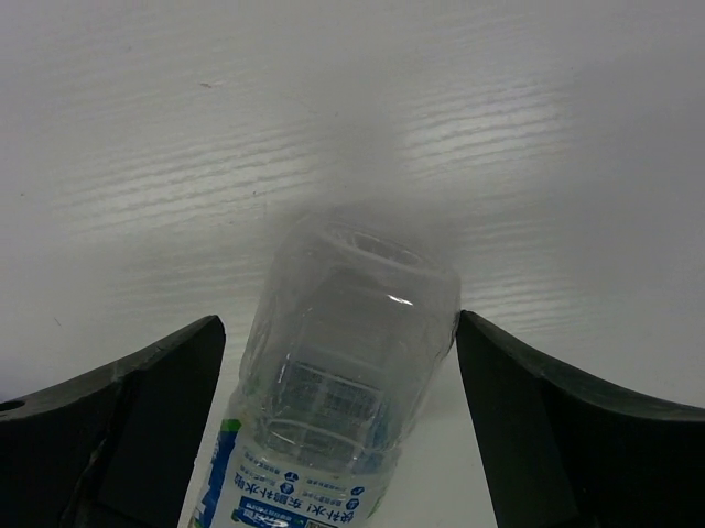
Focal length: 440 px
How far from the camera would you say point (x=502, y=361) is? Tell me briefly.
About 10 cm.
Depth-wise, point (x=30, y=348) or point (x=376, y=21): which comes first? Tell me briefly.
That would be point (x=376, y=21).
Let me know the depth of point (x=636, y=201). Tell me briefly.
Depth: 18 cm.
What is the direct line distance between point (x=470, y=17) and point (x=30, y=348)? Tell me briefly.
Around 24 cm.
